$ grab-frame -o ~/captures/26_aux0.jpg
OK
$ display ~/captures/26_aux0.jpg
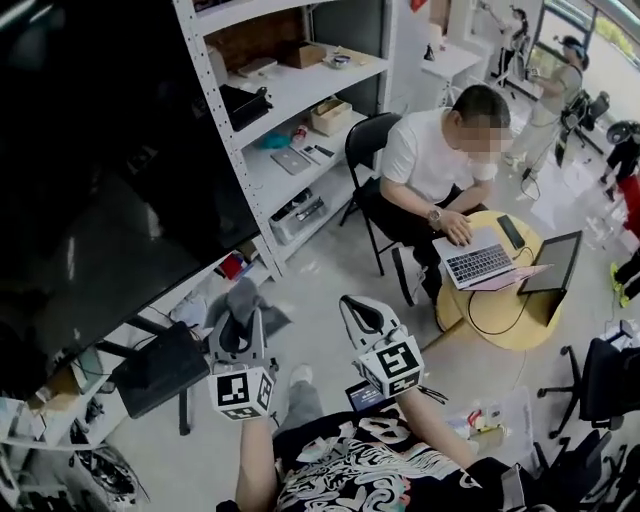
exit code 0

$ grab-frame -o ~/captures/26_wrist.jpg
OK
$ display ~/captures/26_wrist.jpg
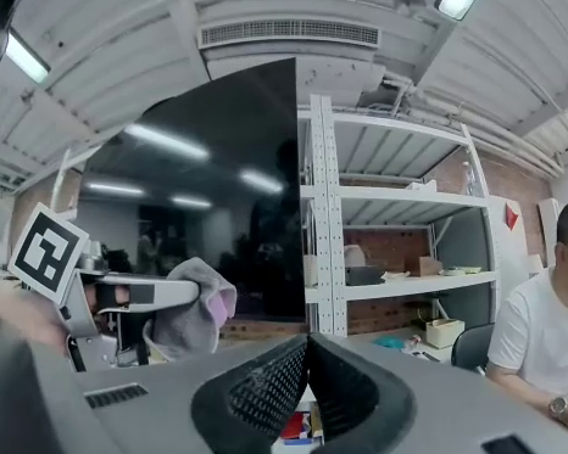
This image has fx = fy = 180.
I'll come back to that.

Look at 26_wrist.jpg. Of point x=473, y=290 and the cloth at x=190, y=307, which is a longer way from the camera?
Point x=473, y=290
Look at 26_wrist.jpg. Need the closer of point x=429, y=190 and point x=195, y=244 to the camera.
Point x=195, y=244
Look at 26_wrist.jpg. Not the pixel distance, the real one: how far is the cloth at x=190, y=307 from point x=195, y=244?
0.298 meters
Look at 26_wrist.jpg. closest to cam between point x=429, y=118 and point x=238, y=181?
Point x=238, y=181
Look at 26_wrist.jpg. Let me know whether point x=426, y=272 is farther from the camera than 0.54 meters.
Yes
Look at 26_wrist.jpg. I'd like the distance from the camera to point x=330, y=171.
0.804 meters
